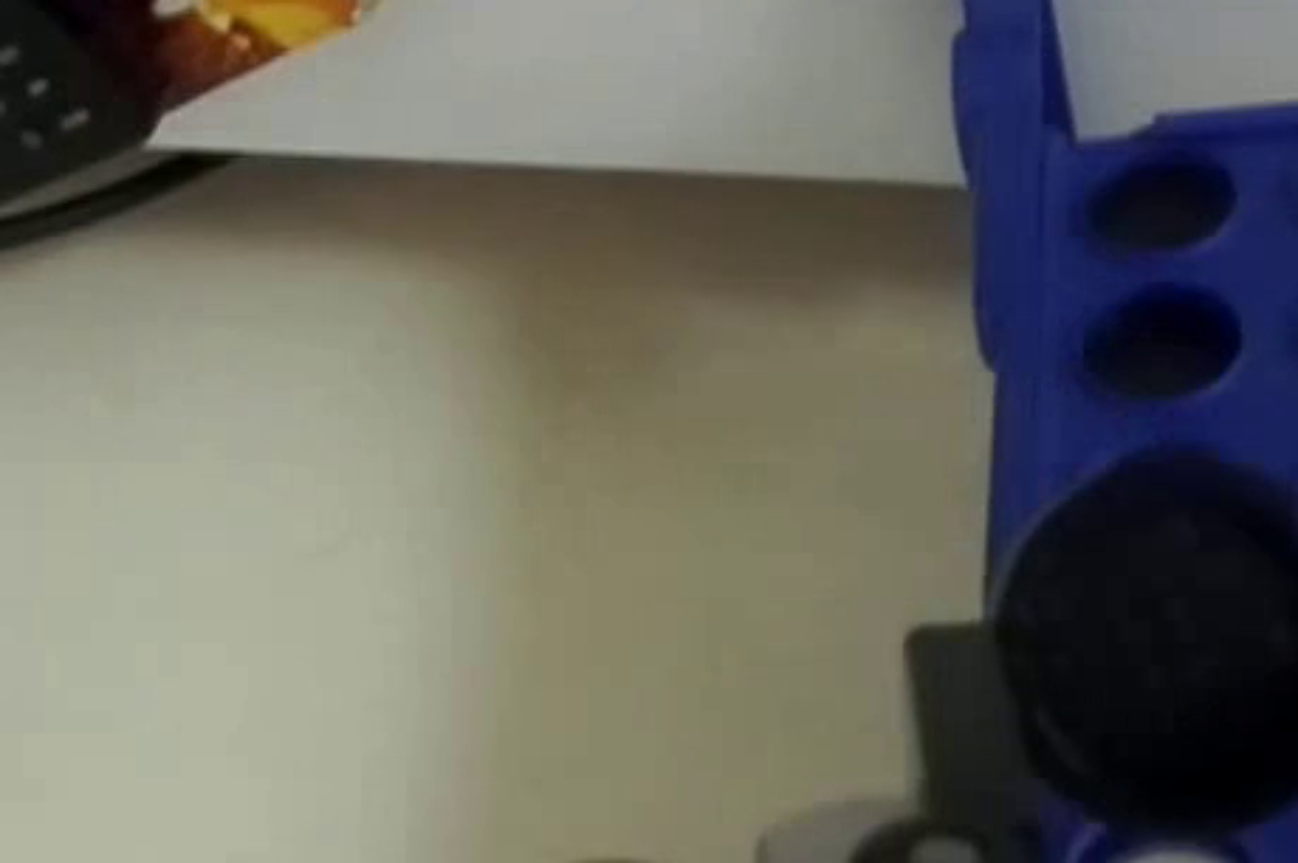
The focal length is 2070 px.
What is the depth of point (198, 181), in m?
0.49
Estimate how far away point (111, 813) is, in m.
0.38
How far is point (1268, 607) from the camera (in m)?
0.17
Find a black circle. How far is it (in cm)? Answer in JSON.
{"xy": [1178, 635], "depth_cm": 16.9}
